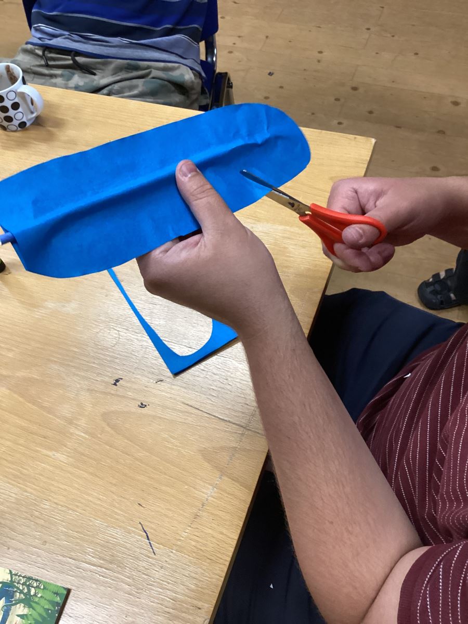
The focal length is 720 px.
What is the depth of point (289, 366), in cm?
65.2
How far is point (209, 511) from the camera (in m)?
0.65
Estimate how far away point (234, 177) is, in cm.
71.3
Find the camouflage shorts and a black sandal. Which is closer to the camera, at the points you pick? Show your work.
Camouflage shorts: at (112, 77), depth ≈ 117.2 cm
Black sandal: at (439, 291), depth ≈ 140.8 cm
Compare the depths: 117.2 < 140.8
Closer to the camera: camouflage shorts
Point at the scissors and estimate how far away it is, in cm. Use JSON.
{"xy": [319, 215], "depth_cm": 72.5}
